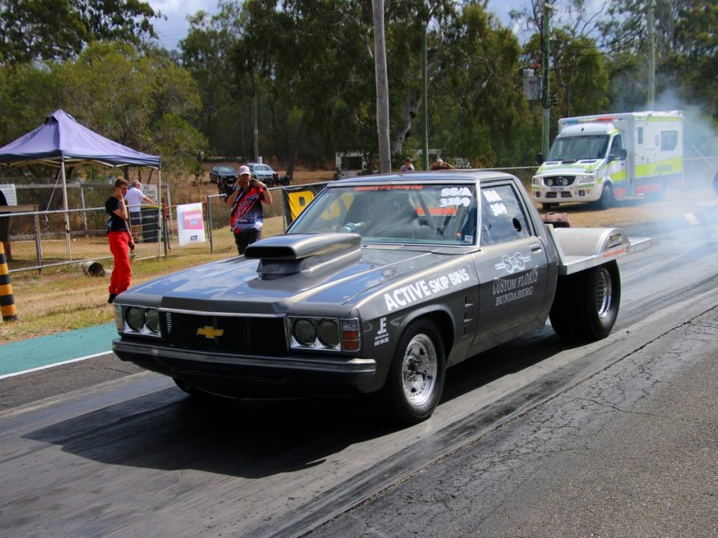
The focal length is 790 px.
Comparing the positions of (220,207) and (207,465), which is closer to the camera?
(207,465)

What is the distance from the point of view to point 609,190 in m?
24.2

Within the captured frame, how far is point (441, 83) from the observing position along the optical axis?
144ft

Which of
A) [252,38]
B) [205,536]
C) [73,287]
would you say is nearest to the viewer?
[205,536]

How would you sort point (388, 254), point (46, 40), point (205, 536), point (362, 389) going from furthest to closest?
point (46, 40) → point (388, 254) → point (362, 389) → point (205, 536)

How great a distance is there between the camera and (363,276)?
5121mm

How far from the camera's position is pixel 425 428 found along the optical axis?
5.19 m

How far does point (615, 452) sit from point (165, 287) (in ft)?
10.2

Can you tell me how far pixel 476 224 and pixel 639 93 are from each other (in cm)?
5796

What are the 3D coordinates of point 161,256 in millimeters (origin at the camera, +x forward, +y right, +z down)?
(18537, -4669, -298)

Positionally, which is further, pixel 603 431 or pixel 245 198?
pixel 245 198

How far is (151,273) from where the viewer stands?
15883mm

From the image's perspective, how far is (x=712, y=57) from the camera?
5670 centimetres

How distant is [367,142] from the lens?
4400cm

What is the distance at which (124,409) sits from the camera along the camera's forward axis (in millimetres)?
6045

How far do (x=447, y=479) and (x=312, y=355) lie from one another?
1053 mm

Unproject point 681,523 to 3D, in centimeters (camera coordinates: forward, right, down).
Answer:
(382, 156, 123)

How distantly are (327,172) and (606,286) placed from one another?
6537cm

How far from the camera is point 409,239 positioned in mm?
6073

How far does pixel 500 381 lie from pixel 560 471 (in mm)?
1822

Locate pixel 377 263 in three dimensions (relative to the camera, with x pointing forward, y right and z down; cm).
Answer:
(548, 13, -4)

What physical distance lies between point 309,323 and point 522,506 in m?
1.58

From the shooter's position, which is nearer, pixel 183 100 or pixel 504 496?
pixel 504 496
